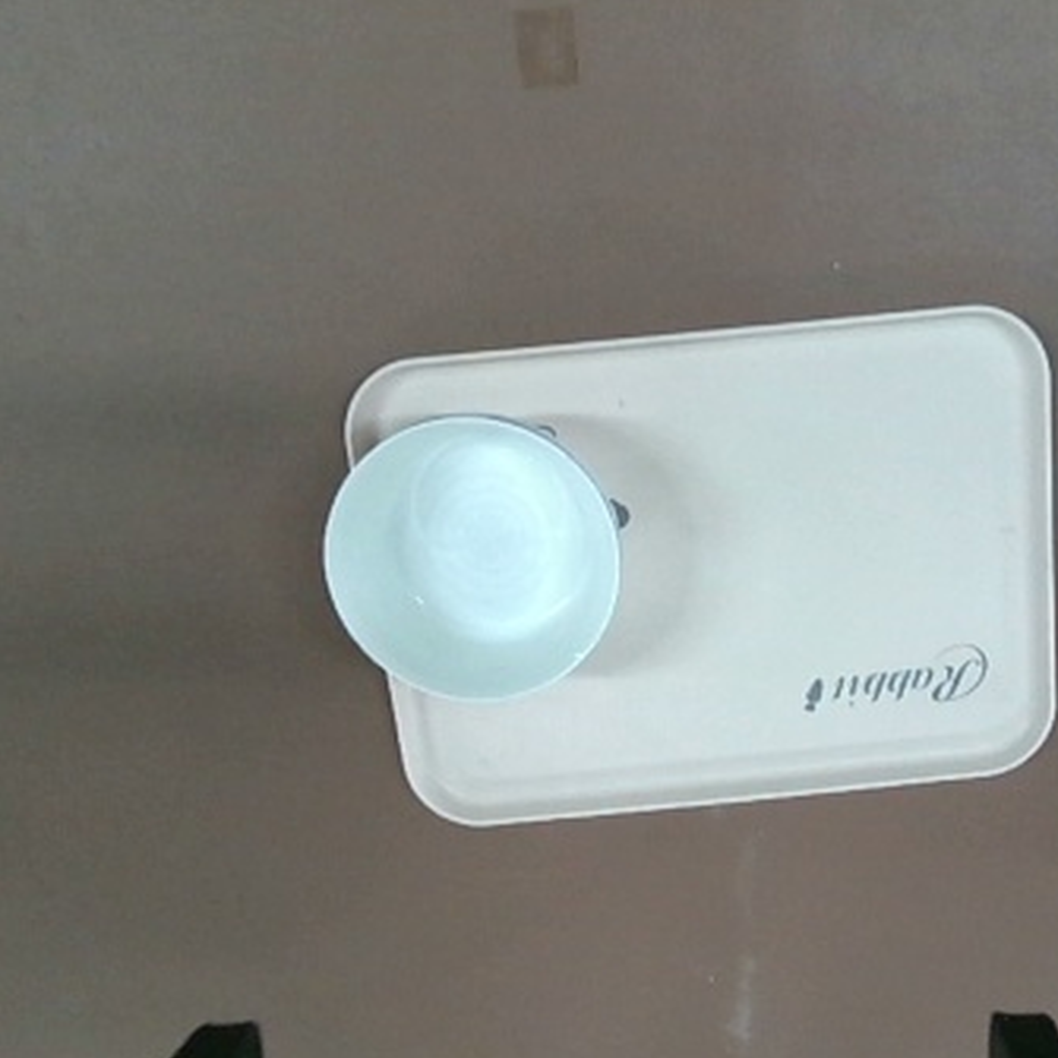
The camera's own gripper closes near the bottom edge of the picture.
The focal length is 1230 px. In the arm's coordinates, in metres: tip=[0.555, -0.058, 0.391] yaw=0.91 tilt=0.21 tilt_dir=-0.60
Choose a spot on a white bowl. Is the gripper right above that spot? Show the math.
White bowl: at (472, 532)
Spot straight below the gripper: (673, 456)
Gap right in the picture ≈ -0.089 m
Gap up in the picture ≈ -0.027 m
Picture right, in the arm's axes = (cos(yaw), sin(yaw)) = (cos(0.91), sin(0.91)) = (0.614, 0.790)
Picture up, in the arm's axes = (-sin(yaw), cos(yaw)) = (-0.790, 0.614)
Move = gap right × picture right + gap up × picture up = -0.089 × (0.614, 0.790) + (-0.027) × (-0.790, 0.614) = (-0.033, -0.087) m
New position = tip + move = (0.555, -0.058) + (-0.033, -0.087) = (0.522, -0.145) m
Distance to move = √((-0.033)² + (-0.087)²) = 0.093 m
Lined up (within 0.02 m)? 0.093 ≥ 0.02, so no
